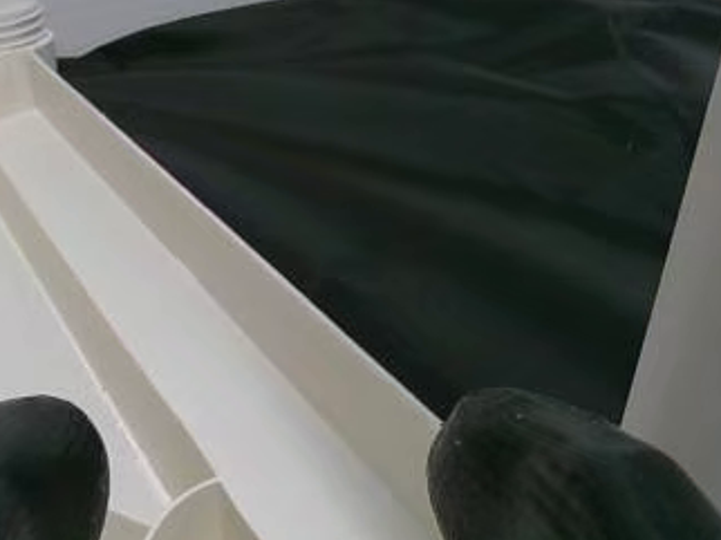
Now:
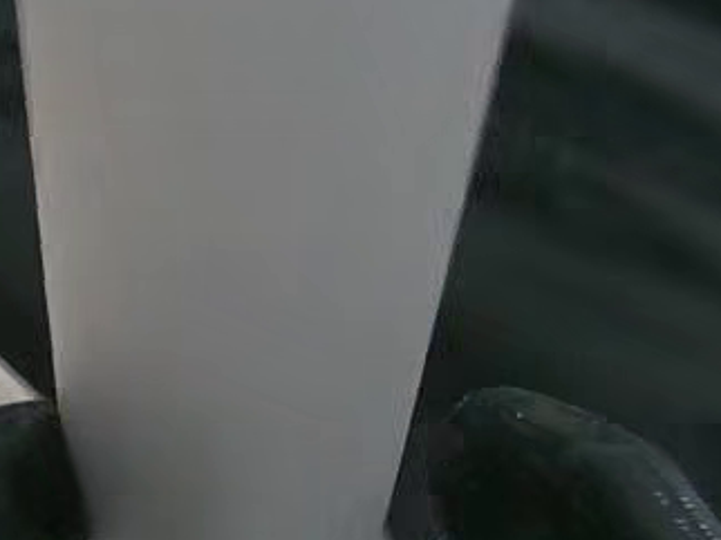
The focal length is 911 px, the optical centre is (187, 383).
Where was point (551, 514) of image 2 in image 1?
on the gripper
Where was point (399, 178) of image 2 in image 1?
out of view
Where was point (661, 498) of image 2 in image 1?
on the gripper
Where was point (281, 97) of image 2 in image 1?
out of view
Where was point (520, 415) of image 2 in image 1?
on the gripper
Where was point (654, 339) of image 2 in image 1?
out of view
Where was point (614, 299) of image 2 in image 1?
out of view
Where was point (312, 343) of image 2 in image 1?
out of view
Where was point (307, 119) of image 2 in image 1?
out of view
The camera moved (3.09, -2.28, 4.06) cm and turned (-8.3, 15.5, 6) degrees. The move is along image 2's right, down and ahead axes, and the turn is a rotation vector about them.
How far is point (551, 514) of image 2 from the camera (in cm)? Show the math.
Same point in image 1: it moves with the camera, so can't triangulate
Depth ~ 7.2 cm
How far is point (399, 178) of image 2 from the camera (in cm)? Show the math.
Same point in image 1: out of view, so can't triangulate
Depth ~ 7.2 cm
